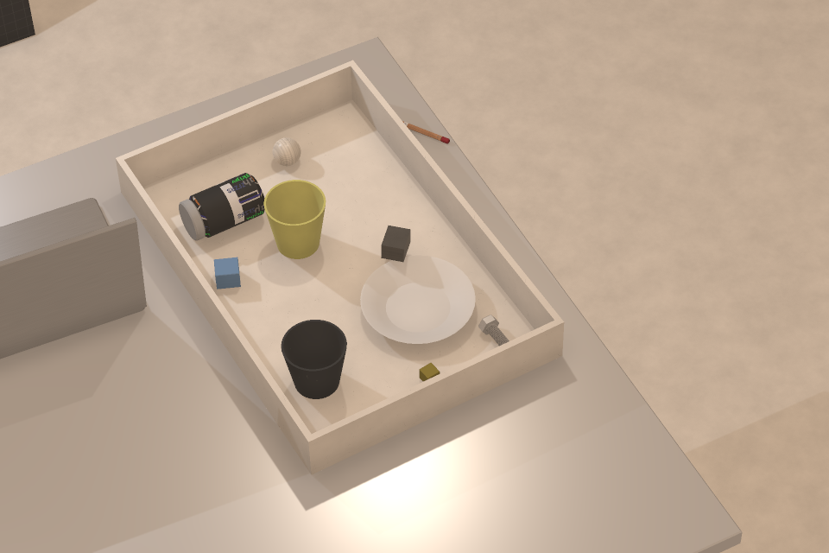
the block at (227, 273) depth from viewpoint: 3.28 m
the cup at (295, 217) depth from viewpoint: 3.35 m
the pencil at (427, 133) depth from viewpoint: 3.49 m
the spot at (55, 149) depth from viewpoint: 4.42 m
